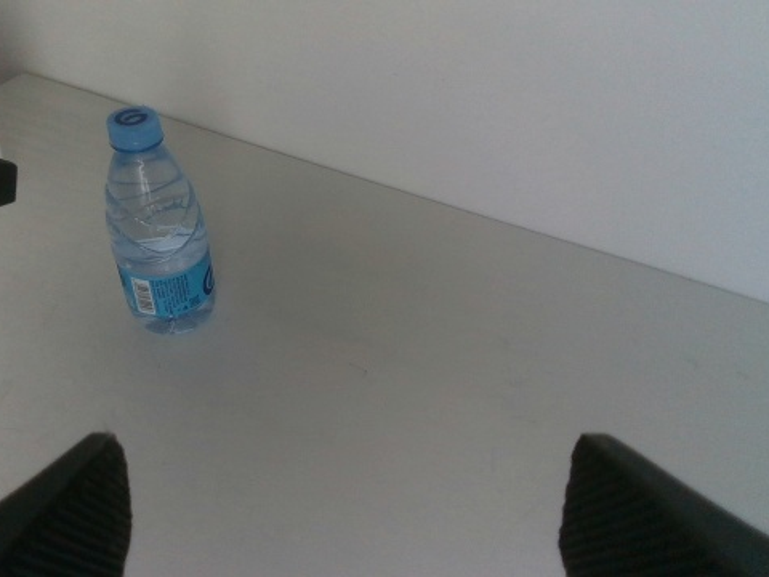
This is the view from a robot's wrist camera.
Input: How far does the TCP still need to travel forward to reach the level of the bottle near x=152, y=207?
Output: 13.8 in
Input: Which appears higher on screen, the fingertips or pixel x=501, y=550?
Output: The fingertips
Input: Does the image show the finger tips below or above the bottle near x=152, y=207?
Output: Below
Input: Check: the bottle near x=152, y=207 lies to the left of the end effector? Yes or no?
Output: Yes
